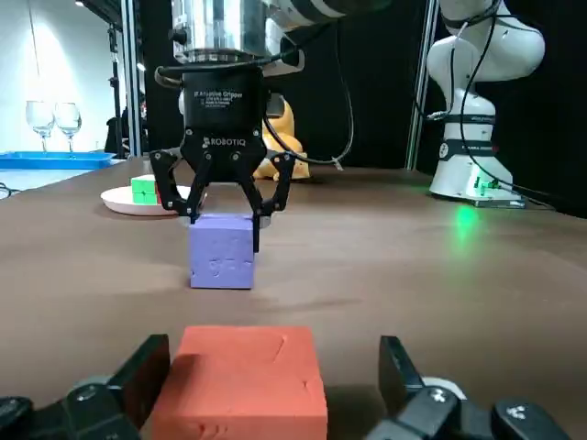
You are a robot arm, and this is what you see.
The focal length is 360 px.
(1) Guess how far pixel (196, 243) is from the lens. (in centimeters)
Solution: 33.0
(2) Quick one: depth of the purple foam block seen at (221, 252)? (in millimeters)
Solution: 334
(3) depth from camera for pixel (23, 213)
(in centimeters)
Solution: 56.2
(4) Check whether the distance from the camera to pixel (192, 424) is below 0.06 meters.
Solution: no
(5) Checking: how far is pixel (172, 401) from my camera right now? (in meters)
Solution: 0.129
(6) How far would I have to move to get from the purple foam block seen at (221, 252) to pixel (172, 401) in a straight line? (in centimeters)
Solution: 21.0
